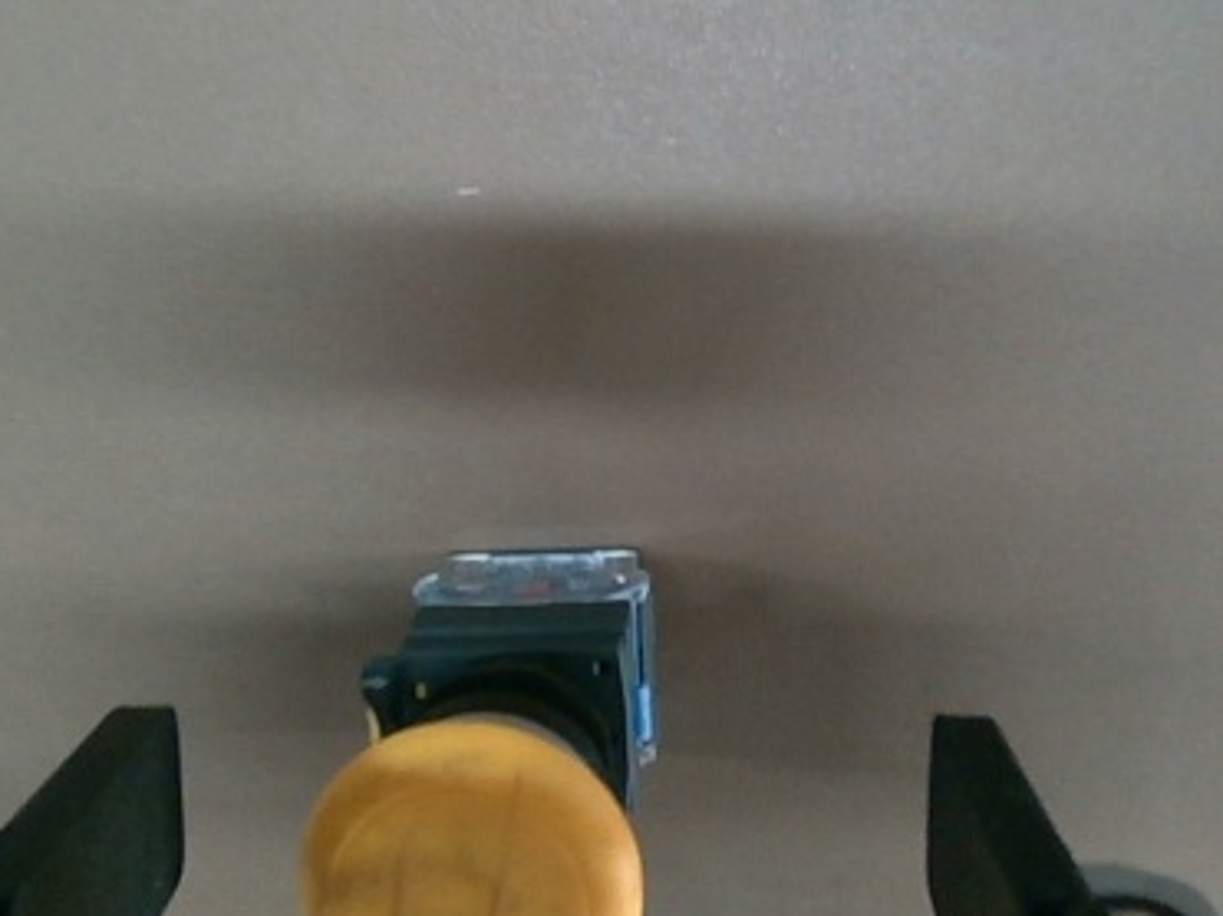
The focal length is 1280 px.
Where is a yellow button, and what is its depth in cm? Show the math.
Position in the image: (469, 858)
Edge pixels: (304, 886), (641, 886)
Apparent size = 641 − 304 = 337 px
Physical size ≈ 3.7 cm
Distance = focal length × physical size / apparent size = 1280 × 3.7 / 337 = 14.1 cm
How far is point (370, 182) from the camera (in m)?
0.21
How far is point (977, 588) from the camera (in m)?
0.21
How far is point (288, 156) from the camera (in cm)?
20.7
